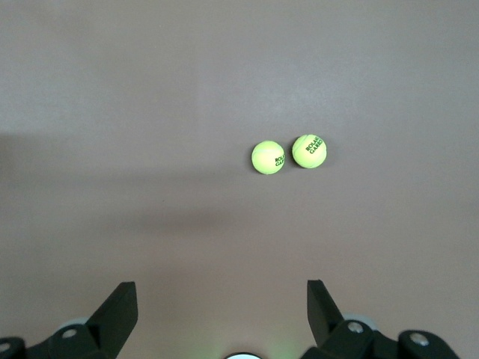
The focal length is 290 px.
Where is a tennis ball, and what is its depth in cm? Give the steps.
Location: (268, 153)
Opposite edges: (251, 157), (284, 157)
Size in the image = 284 − 251 = 33 px
True size ≈ 6.4 cm
Depth = focal length × true size ÷ size in the image = 290 × 6.4 ÷ 33 = 56.2 cm
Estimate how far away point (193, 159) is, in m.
0.64
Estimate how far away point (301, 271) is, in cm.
67.7
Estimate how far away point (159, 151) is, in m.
0.63
